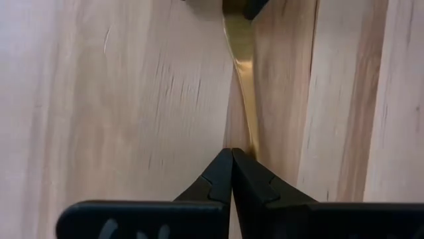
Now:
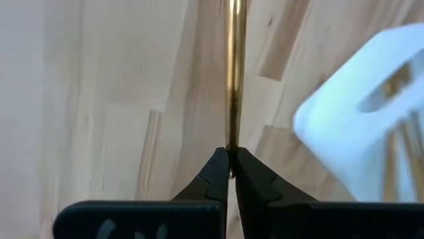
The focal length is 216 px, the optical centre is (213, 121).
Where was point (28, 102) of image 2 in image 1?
out of view
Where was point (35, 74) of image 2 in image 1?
out of view
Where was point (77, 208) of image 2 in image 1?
on the gripper
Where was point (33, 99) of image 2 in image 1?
out of view
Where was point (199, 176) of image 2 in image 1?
on the gripper
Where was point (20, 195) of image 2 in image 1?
out of view
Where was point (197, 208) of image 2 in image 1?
on the gripper
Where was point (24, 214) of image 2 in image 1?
out of view
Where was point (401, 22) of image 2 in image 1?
out of view
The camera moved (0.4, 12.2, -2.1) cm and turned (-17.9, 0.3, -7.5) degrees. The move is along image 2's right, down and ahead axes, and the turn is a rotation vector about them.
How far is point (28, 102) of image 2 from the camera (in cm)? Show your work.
Match in image 1: out of view, so can't triangulate
Depth by eye ≈ 15.4 cm
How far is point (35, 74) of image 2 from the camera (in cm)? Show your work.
Match in image 1: out of view, so can't triangulate
Depth by eye ≈ 14.8 cm
